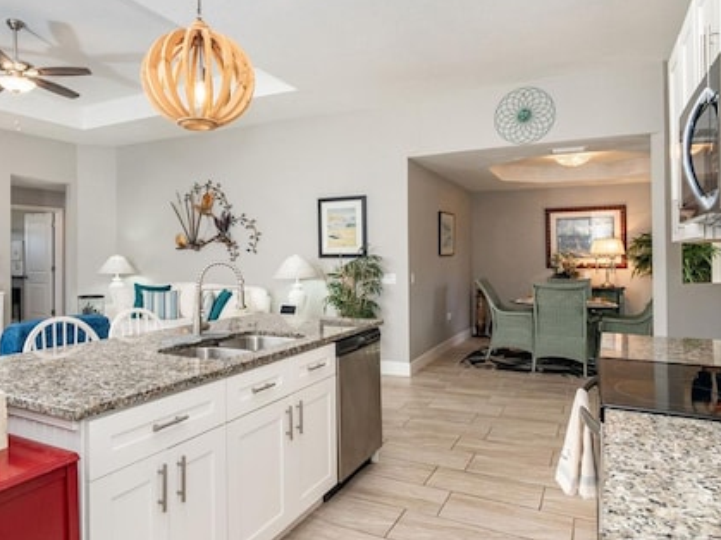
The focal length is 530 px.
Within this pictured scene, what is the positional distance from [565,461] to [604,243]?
681 cm

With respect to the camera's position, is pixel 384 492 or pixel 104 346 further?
pixel 384 492

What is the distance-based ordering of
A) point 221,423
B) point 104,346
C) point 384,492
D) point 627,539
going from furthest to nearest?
point 384,492, point 104,346, point 221,423, point 627,539

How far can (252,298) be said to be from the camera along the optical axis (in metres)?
5.98

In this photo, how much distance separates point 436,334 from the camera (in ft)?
22.0

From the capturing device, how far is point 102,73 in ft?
16.3

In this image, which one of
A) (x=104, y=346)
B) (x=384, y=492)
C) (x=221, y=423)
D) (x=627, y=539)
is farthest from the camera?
(x=384, y=492)

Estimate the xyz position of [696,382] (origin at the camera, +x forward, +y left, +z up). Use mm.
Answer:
(1759, -1011, -343)

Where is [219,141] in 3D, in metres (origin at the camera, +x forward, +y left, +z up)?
(6.54, 1.81, 1.63)

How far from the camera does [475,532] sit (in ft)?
8.36

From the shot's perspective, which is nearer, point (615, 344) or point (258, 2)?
point (615, 344)

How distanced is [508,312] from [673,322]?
1.58 metres

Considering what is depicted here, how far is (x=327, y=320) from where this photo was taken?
3.22 m

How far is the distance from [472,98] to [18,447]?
4951mm

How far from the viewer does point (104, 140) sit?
22.5 ft

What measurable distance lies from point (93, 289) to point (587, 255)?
7.27m

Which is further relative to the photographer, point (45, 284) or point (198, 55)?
point (45, 284)

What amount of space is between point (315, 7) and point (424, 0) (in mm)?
676

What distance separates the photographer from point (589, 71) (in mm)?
4903

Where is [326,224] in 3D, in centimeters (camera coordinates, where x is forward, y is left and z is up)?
(597, 41, 52)

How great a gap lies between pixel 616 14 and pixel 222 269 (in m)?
4.71

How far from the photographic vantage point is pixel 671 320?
16.0 feet

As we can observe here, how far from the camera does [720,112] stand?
150cm
